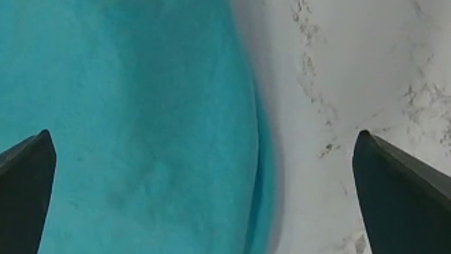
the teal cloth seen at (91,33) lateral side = Left.
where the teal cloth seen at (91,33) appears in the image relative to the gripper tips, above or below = Above.
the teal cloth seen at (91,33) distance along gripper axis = 9 cm.
